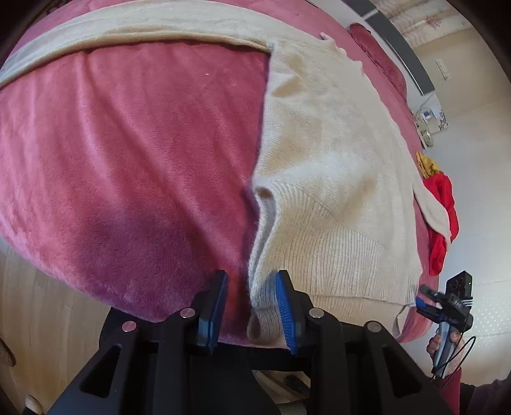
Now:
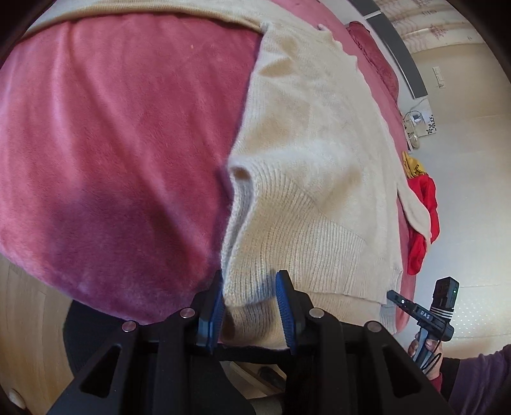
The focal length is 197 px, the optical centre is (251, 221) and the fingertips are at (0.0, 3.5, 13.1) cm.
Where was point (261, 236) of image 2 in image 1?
[285, 246]
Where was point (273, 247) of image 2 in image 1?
[296, 256]
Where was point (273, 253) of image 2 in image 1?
[296, 261]
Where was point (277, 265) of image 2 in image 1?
[299, 272]
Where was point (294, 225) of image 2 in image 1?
[314, 235]
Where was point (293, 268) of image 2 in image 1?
[315, 274]
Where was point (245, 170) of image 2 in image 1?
[268, 190]
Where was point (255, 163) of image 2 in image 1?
[275, 183]
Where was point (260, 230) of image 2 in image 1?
[284, 241]
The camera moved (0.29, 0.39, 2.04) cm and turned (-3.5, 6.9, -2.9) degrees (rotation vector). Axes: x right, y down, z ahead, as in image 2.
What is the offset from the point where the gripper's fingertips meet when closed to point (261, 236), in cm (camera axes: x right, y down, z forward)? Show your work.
Match in image 1: (285, 246)
Lens distortion: small
Without the rotation = (285, 246) rotated by (3.5, -6.9, 2.9) degrees = (260, 235)
Shift in x = 260 - 261 = -1 px, too small to triangulate
Depth ~ 12.1 cm
Right of the camera = (x - centre x) * depth / focal length = (261 - 251) * 12.1 / 197 = 0.6 cm
Down from the camera = (y - centre y) * depth / focal length = (236 - 221) * 12.1 / 197 = 0.9 cm
From the fingertips = (right, down, depth) - fingertips = (0.6, 0.9, 12.1) - (0.0, 3.5, 13.1) = (0.6, -2.6, -1.0) cm
Between the fingers? no
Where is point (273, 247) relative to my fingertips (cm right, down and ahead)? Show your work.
Match in image 1: (296, 256)
Lens distortion: small
Without the rotation = (296, 256) rotated by (3.5, -6.9, 2.9) degrees = (270, 245)
Shift in x = 270 - 273 = -3 px, too small to triangulate
Depth ~ 12.7 cm
Right of the camera = (x - centre x) * depth / focal length = (273 - 251) * 12.7 / 197 = 1.4 cm
Down from the camera = (y - centre y) * depth / focal length = (247 - 221) * 12.7 / 197 = 1.7 cm
From the fingertips = (right, down, depth) - fingertips = (1.4, 1.7, 12.7) - (0.0, 3.5, 13.1) = (1.4, -1.8, -0.4) cm
Between the fingers? no
